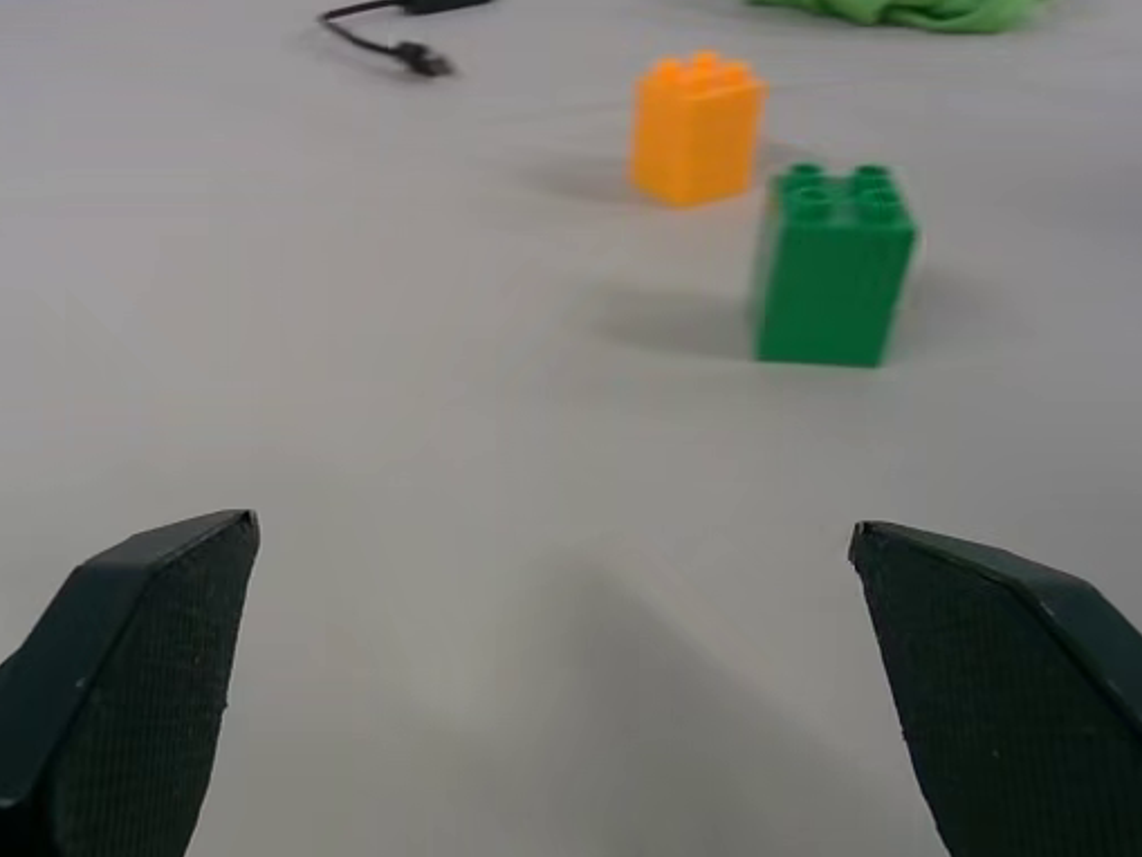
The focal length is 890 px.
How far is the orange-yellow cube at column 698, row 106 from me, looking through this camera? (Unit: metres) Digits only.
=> 0.29
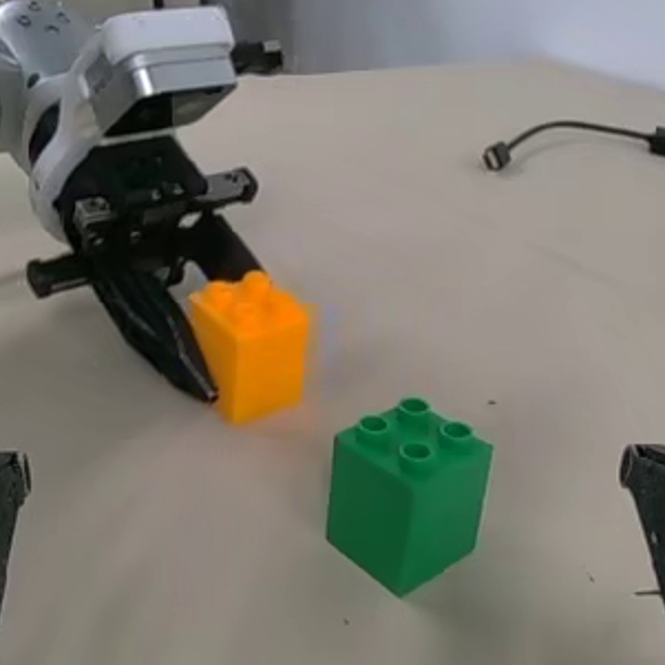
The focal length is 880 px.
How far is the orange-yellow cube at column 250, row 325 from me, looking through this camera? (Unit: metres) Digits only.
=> 0.29
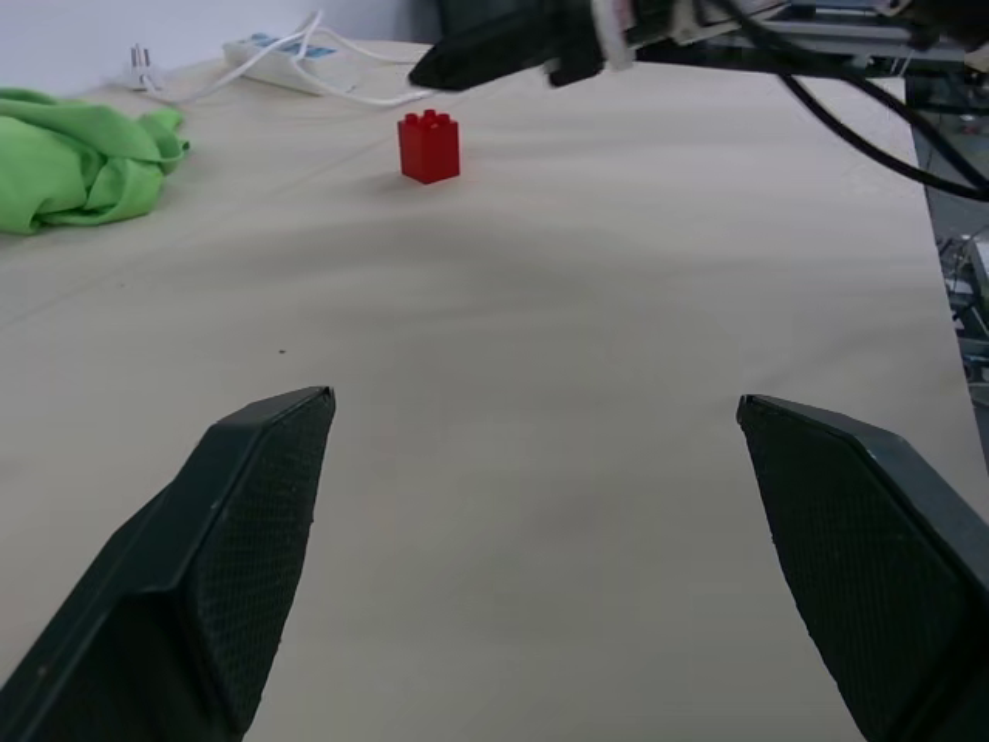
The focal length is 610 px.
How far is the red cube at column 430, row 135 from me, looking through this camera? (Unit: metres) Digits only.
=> 0.43
